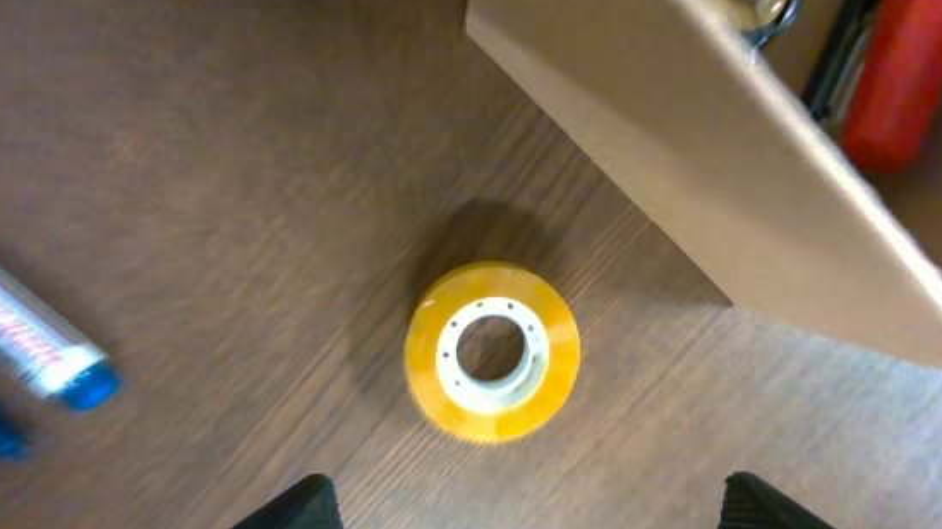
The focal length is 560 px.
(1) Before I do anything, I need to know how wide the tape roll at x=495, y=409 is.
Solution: I'd estimate 2.1 in.
